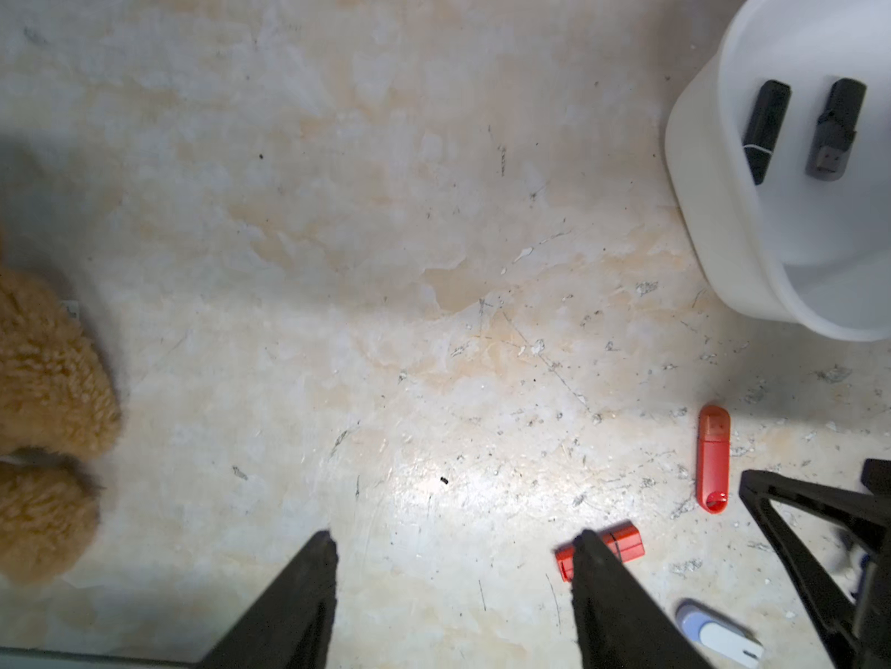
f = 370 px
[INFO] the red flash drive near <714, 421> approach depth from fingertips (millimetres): 125
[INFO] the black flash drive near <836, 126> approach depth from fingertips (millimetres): 191
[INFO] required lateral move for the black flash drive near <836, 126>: right
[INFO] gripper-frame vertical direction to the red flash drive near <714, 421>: down
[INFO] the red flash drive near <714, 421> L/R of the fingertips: right
